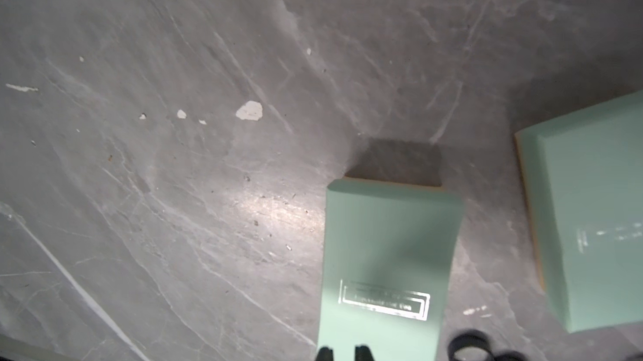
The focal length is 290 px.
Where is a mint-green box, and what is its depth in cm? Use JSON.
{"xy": [390, 224], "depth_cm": 11.5}
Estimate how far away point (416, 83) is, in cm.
12.6
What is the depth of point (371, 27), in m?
0.123
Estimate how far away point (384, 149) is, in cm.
13.7
